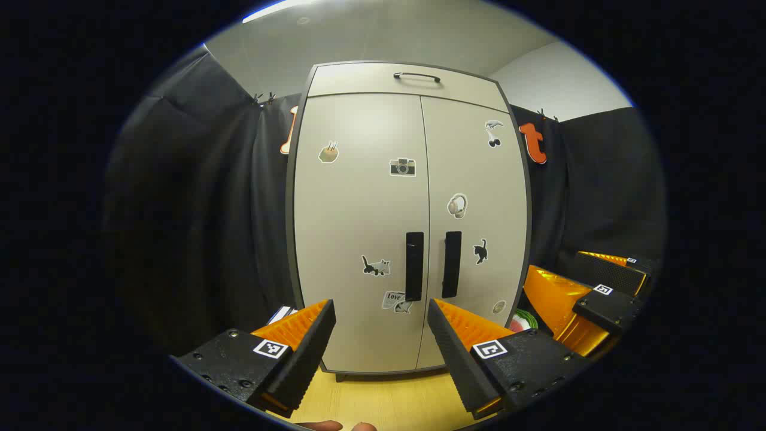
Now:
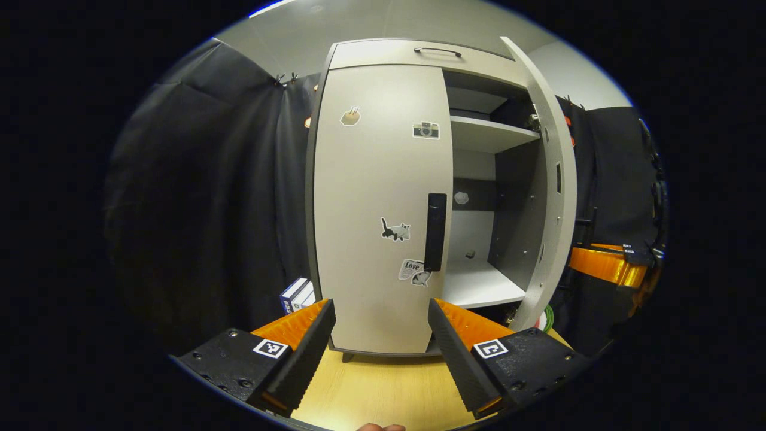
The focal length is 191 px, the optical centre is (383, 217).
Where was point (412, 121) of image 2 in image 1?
[390, 157]
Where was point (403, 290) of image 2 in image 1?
[388, 316]
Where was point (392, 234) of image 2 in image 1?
[373, 270]
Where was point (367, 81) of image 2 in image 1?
[346, 112]
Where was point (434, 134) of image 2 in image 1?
[411, 171]
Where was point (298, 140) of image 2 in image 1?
[274, 166]
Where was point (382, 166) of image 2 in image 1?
[361, 204]
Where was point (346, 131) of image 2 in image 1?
[324, 169]
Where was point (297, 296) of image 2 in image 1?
hidden
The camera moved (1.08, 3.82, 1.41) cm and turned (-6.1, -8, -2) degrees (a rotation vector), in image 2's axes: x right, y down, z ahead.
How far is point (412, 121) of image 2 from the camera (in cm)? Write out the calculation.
Same point in image 1: (390, 157)
Lens distortion: too large to triangulate
Depth by eye: about 30.0 cm
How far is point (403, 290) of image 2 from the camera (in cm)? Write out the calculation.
Same point in image 1: (388, 316)
Lens distortion: too large to triangulate
Depth by eye: about 35.0 cm
